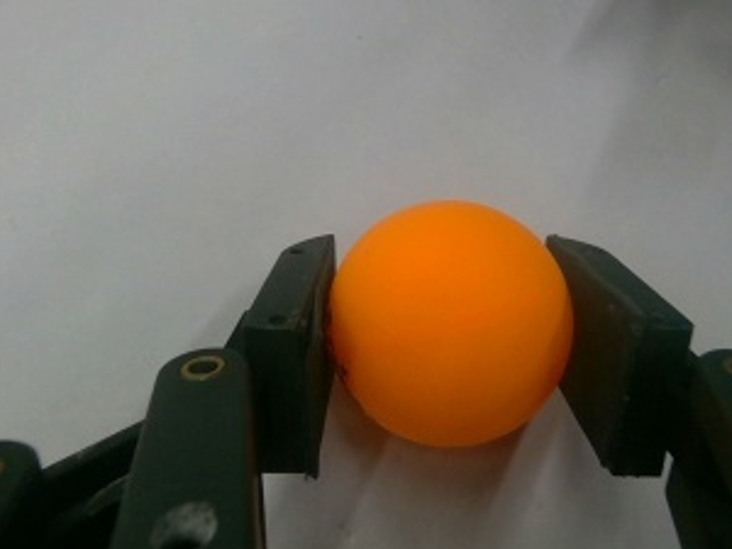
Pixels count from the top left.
Please tell me whether point (101, 540) or point (440, 128) is farther from the camera.
Point (440, 128).
Please tell me whether point (186, 264) or point (442, 245) is farther from the camera.
Point (186, 264).
Please tell me whether point (718, 98) or point (467, 254) is farther from the camera.
Point (718, 98).
Checking: how far is point (1, 379) from my camera right now? No need to be exact. Write numbers in words.
Ten centimetres.
